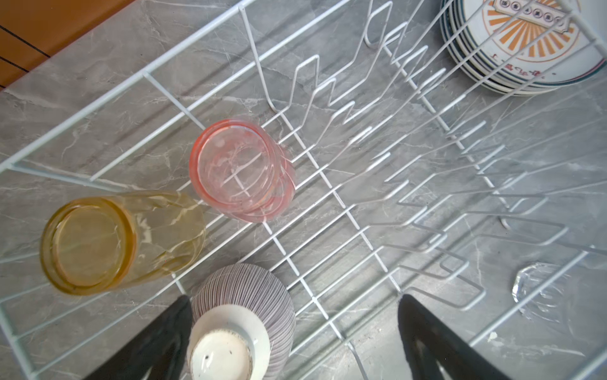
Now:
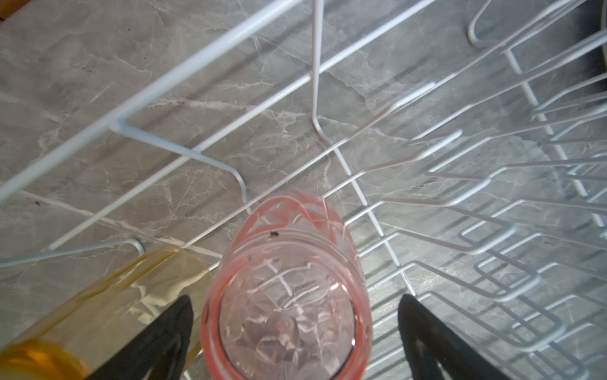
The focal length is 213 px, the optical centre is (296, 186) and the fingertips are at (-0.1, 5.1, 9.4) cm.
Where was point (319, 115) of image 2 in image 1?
[273, 98]
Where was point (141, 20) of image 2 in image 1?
[150, 48]
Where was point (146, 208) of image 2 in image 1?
[151, 173]
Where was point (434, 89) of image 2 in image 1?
[348, 76]
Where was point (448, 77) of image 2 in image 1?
[354, 66]
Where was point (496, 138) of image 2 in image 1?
[394, 104]
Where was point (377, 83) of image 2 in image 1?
[310, 75]
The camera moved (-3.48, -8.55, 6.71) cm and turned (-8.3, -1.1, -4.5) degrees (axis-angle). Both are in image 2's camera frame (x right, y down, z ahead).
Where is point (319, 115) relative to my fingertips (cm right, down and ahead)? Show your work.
In image 1: (273, 98)
Lens distortion: small, but non-square pixels can throw off triangulation
Depth by eye ~ 18.6 cm
Right of the camera ~ 2.1 cm
Down from the camera ~ -5.8 cm
From the fingertips = (right, down, depth) - fingertips = (2.1, -5.8, 18.6) - (-0.1, 5.1, 9.4) = (2.2, -10.9, 9.2) cm
Between the fingers? no
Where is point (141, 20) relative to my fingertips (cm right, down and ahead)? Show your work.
In image 1: (150, 48)
Lens distortion: small, but non-square pixels can throw off triangulation
Depth by eye ~ 18.9 cm
Right of the camera ~ -13.7 cm
Down from the camera ~ -13.8 cm
From the fingertips = (right, down, depth) - fingertips = (-13.7, -13.8, 18.9) - (-0.1, 5.1, 9.4) = (-13.6, -18.9, 9.5) cm
Between the fingers? no
